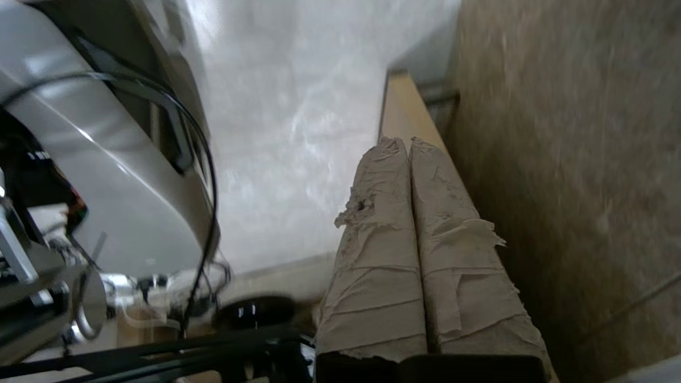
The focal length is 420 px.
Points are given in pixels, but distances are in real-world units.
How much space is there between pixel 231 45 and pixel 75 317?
421 mm

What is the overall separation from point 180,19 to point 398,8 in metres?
0.313

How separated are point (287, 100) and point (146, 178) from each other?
32.0 cm

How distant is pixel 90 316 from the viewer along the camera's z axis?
23.31 inches

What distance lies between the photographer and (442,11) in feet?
2.158

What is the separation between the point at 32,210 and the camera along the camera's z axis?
56.8 cm

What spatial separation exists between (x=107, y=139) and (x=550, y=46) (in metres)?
0.494

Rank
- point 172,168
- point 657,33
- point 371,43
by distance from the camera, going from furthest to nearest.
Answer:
1. point 371,43
2. point 172,168
3. point 657,33

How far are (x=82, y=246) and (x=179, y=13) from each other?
0.327 metres

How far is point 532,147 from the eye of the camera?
0.557 meters

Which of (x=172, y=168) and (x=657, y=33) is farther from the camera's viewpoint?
(x=172, y=168)

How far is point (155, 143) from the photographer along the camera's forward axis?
1.616ft

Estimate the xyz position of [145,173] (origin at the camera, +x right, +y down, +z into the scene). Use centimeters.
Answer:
(-21.3, -2.0, 48.2)

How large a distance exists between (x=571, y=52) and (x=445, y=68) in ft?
1.064

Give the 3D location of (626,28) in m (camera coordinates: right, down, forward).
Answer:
(0.263, -0.150, 0.369)

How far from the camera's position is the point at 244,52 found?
651 millimetres

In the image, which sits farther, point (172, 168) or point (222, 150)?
point (222, 150)

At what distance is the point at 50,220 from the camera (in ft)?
1.918

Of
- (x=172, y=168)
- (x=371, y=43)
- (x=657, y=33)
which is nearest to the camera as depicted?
(x=657, y=33)

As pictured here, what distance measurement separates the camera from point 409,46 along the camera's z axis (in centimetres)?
70.3

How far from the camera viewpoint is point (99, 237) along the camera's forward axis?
1.799ft

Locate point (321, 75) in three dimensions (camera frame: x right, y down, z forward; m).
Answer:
(-0.032, -0.194, 0.714)
